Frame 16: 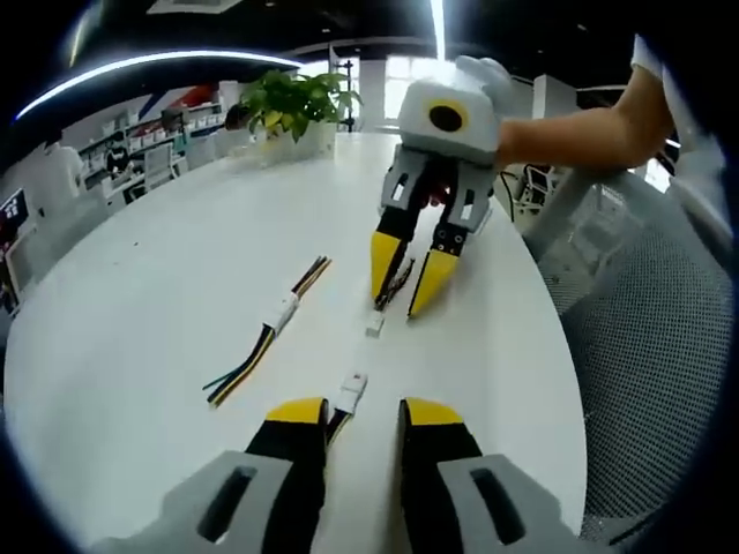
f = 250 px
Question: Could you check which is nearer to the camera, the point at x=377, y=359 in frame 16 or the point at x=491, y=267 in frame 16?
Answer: The point at x=377, y=359 in frame 16.

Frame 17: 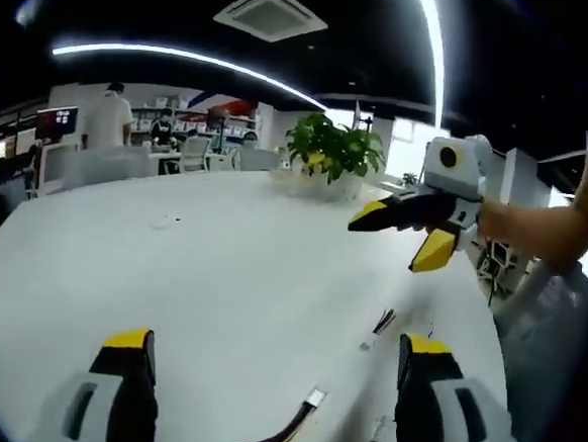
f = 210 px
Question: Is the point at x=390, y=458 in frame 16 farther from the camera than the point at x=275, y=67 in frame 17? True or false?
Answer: False.

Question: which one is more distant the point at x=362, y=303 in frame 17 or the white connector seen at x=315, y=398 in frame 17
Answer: The point at x=362, y=303 in frame 17.

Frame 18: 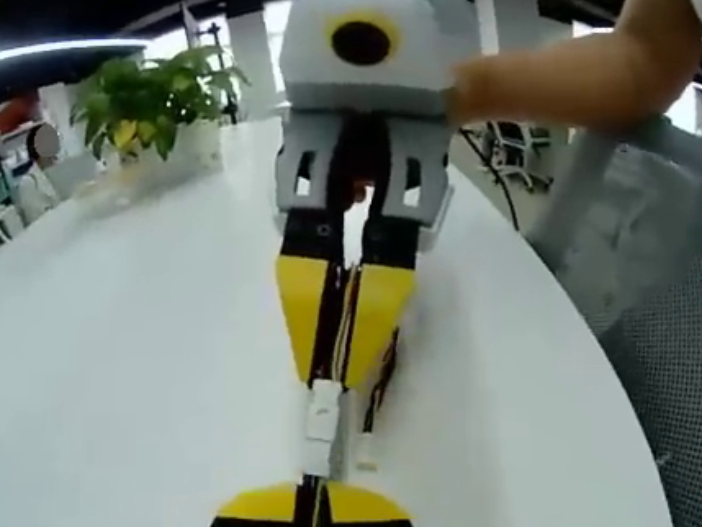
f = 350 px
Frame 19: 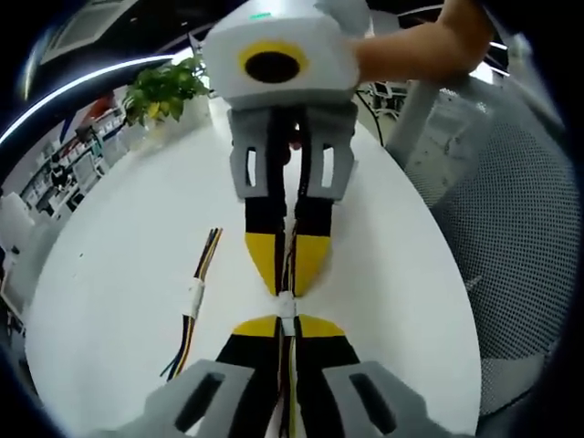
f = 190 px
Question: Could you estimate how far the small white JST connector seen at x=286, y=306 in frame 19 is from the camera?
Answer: 12.9 cm.

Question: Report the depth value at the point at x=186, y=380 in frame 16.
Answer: 12.3 cm.

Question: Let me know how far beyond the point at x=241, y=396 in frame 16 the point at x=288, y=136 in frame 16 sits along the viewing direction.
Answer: 47.3 cm.

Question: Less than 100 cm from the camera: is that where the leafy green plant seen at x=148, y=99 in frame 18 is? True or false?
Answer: True.

